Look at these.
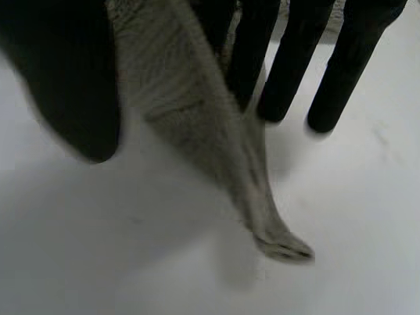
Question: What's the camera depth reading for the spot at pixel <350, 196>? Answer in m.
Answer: 0.198 metres.

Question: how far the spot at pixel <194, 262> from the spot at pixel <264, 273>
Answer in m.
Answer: 0.037 metres.

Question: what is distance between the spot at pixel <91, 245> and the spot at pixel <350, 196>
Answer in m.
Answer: 0.158 metres.

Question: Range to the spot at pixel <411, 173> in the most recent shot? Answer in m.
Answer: 0.244 metres.

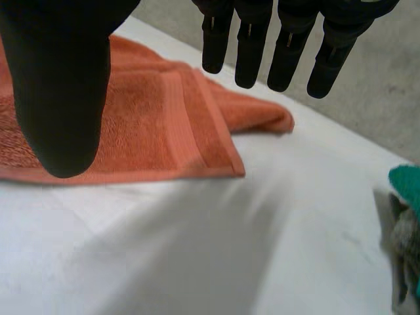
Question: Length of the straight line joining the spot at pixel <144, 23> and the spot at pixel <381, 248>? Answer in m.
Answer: 0.744 metres.

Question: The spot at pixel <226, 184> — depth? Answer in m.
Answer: 0.242 metres.

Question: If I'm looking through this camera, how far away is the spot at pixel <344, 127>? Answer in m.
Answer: 0.564 metres.

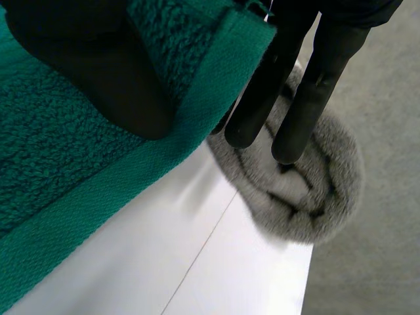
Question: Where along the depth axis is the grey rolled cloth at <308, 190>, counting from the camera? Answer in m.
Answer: 0.233 metres.

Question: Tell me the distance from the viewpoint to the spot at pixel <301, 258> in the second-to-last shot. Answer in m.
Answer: 0.200 metres.

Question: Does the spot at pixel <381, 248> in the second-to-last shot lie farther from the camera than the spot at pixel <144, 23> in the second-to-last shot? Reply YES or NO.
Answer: NO.

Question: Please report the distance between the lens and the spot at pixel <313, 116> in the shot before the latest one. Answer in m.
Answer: 0.543 metres.

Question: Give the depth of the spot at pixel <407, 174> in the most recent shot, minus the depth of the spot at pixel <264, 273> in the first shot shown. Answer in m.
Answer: 0.446 metres.

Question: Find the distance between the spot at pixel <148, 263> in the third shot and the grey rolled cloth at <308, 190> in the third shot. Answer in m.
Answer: 0.153 metres.

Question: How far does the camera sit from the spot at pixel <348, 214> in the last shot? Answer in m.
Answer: 0.201 metres.

